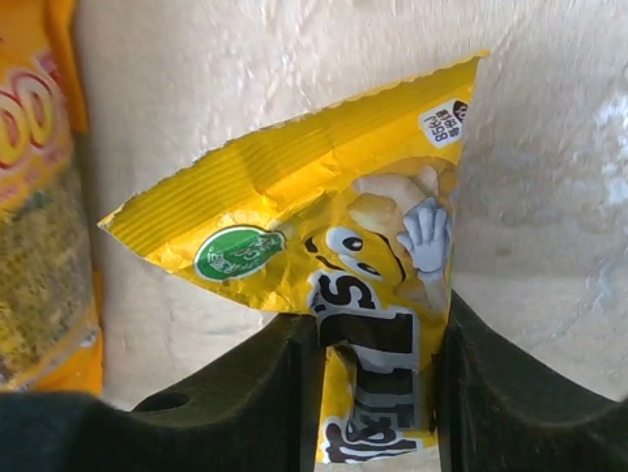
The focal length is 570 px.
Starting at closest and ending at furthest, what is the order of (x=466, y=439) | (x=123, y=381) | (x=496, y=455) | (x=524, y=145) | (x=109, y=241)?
(x=496, y=455)
(x=466, y=439)
(x=524, y=145)
(x=109, y=241)
(x=123, y=381)

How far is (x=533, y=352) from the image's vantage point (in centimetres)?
16.4

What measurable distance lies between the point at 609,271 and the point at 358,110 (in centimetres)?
9.2

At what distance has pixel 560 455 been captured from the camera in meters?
0.044

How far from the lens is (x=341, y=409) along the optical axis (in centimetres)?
12.2

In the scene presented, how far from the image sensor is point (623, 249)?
0.140m

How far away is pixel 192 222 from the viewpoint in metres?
0.093

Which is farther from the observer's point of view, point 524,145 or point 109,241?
point 109,241

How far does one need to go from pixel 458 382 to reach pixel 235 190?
4.8cm

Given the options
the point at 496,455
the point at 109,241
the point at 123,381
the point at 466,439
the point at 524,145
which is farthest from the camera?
the point at 123,381

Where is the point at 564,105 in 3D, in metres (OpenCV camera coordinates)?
(0.058, -0.031, 0.126)

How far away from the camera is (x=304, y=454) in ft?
0.330

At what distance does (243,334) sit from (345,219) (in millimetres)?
102

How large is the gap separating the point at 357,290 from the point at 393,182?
0.91 inches

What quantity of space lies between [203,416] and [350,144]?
1.97 inches

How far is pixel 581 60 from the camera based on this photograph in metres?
0.120

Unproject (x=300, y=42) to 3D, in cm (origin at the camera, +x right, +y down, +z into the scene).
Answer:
(-0.3, -4.6, 13.7)

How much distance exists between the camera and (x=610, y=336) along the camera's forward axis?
15.4 centimetres

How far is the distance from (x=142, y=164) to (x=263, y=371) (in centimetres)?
9.8

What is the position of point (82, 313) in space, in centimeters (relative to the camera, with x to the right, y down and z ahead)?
(-6.8, 2.3, 17.7)

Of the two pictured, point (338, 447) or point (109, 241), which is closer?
point (338, 447)

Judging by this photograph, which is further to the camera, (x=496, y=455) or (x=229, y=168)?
(x=229, y=168)

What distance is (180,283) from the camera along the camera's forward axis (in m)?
0.188
